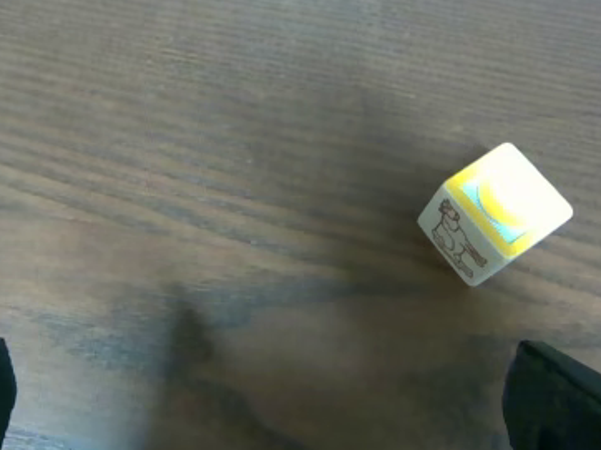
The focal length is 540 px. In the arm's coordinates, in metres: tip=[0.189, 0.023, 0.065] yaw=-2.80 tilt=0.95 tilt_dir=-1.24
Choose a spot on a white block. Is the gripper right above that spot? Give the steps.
White block: at (495, 210)
Where the gripper would land: (244, 410)
Offset right in the image: about 0.074 m
Offset up in the image: about 0.054 m
Image right, in the arm's axes = (cos(yaw), sin(yaw)) = (cos(-2.80), sin(-2.80)) = (-0.942, -0.335)
Image up, in the arm's axes = (-sin(yaw), cos(yaw)) = (0.335, -0.942)
Move = offset right * image right + offset up * image up = 0.074 * (-0.942, -0.335) + 0.054 * (0.335, -0.942) = (-0.052, -0.076) m
Target = tip + move = (0.189, 0.023) + (-0.052, -0.076) = (0.137, -0.053) m
Length of the move = sqrt((-0.052)^2 + (-0.076)^2) = 0.092 m
Lined up (within 0.02 m)? 0.092 >= 0.02, so no
